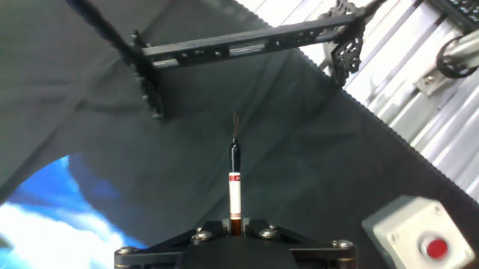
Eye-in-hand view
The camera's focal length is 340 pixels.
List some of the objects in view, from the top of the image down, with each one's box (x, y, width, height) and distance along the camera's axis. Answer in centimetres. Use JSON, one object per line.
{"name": "black metal frame", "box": [66, 0, 320, 121], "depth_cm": 37.6}
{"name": "white box with red button", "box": [363, 196, 112, 73], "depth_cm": 38.2}

